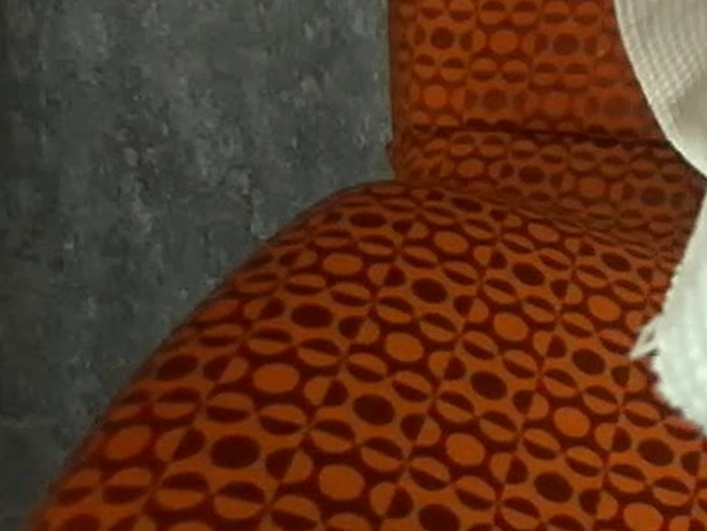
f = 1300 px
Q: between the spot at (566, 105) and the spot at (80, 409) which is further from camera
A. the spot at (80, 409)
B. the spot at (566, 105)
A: A
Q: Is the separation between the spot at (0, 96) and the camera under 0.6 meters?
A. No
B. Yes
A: A
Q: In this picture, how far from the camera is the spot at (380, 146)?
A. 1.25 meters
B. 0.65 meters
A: A
